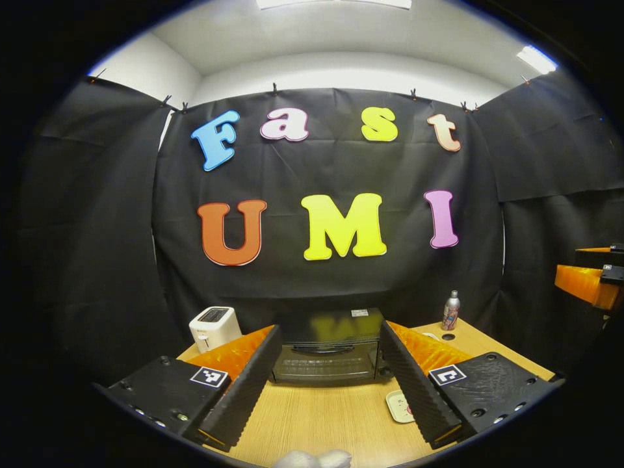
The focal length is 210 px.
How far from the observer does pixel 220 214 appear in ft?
2.67

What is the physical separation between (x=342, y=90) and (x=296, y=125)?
370 millimetres

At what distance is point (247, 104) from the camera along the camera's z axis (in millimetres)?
866

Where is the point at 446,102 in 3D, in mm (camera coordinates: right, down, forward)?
(785, -934, 817)

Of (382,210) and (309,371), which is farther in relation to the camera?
(382,210)

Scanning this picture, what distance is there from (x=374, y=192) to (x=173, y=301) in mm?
1056

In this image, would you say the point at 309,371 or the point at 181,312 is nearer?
the point at 309,371

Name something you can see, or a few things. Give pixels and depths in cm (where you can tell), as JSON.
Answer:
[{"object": "desk", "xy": [321, 416]}, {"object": "electric oven", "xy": [326, 354], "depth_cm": 37.2}]

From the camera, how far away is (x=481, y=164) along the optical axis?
745mm

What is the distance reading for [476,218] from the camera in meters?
0.76

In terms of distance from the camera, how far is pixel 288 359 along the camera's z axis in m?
0.42

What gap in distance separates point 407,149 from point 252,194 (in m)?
0.73

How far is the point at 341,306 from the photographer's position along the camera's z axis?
2.504ft

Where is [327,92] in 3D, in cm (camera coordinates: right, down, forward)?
(5.4, -84.6, 85.4)

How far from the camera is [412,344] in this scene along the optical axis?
0.10 metres

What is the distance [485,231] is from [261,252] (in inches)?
40.42

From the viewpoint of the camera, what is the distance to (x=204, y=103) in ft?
2.81

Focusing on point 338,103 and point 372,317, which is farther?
point 338,103
